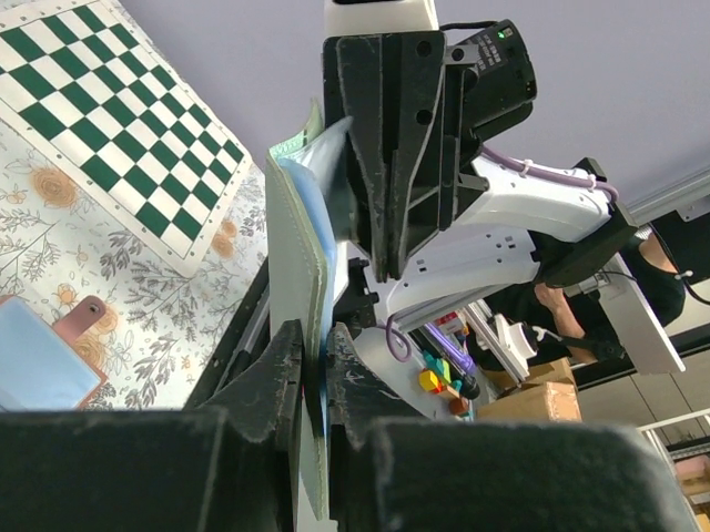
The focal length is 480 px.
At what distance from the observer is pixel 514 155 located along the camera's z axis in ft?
2.578

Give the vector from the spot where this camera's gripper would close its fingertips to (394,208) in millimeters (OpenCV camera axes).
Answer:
(30, -45, 63)

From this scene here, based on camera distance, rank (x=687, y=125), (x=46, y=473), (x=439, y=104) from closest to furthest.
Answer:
(x=46, y=473), (x=439, y=104), (x=687, y=125)

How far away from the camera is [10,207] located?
0.398m

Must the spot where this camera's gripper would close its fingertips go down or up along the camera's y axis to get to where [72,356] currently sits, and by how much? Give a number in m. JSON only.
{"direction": "down", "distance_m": 0.051}

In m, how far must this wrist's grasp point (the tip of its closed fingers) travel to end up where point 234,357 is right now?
0.426

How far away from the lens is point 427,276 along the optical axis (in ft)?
1.842

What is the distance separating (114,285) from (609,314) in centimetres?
104.5

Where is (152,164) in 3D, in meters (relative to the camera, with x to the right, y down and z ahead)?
(-0.255, -0.128, 0.581)

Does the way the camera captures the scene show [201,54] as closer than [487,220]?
No

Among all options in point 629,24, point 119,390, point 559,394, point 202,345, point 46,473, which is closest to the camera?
point 46,473

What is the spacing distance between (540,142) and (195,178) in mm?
531

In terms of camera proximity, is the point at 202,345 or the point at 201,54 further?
the point at 201,54

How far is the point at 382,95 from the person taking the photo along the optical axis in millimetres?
230

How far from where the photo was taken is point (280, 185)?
0.470ft

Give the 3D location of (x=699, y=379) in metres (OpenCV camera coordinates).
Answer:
(2.836, 0.941, 4.115)

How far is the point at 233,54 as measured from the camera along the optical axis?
748mm

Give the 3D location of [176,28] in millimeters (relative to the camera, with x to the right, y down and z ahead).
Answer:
(-281, -375, 732)

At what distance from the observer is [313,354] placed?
0.125 metres

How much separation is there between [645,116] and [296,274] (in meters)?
0.786

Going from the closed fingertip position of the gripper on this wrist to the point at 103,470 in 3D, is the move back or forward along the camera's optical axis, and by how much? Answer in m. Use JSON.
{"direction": "back", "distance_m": 0.118}

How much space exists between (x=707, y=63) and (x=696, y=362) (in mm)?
4416

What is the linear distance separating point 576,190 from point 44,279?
499 millimetres

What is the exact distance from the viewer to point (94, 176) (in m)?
0.495

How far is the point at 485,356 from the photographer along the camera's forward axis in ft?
5.071

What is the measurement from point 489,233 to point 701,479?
4093 mm

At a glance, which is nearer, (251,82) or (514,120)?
(514,120)
